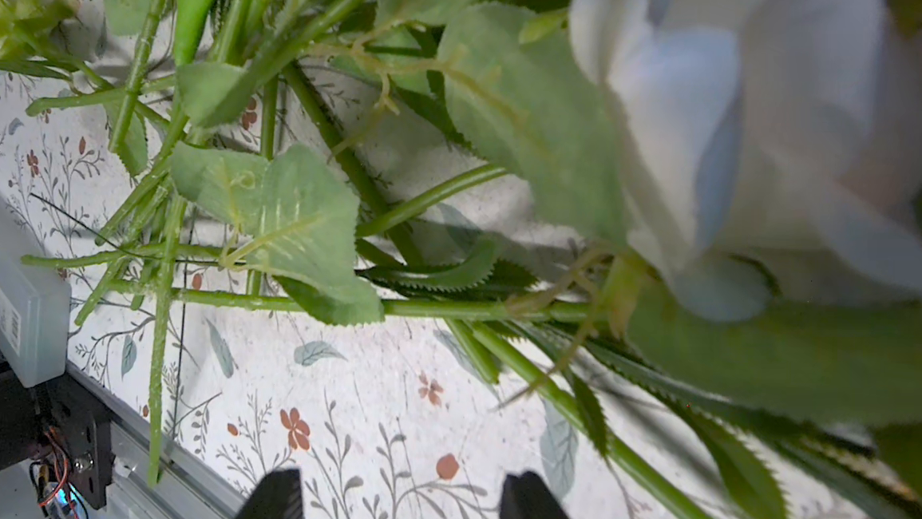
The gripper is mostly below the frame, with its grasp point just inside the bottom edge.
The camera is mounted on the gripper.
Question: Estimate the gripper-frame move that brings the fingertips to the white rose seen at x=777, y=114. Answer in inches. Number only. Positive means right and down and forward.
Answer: [+1.9, -2.6, +0.2]

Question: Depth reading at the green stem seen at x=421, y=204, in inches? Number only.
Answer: 6.6

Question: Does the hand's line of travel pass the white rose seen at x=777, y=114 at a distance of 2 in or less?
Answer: no

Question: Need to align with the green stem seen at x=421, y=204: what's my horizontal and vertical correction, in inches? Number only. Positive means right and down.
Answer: [+0.1, -0.4]

